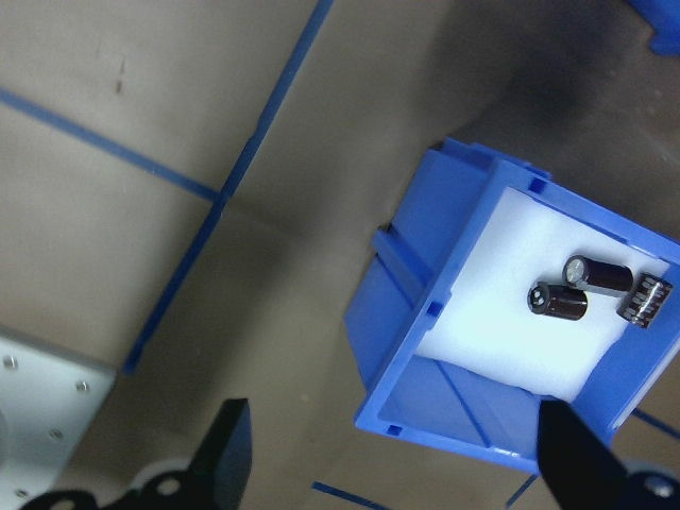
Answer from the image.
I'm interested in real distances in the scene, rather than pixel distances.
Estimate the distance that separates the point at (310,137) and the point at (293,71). 50 mm
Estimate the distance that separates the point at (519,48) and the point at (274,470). 449 mm
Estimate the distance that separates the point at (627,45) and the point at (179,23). 355 mm
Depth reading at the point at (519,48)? 395 mm
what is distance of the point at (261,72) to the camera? 365 mm
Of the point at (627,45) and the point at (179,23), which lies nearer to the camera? The point at (179,23)
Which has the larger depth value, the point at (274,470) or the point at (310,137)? The point at (274,470)
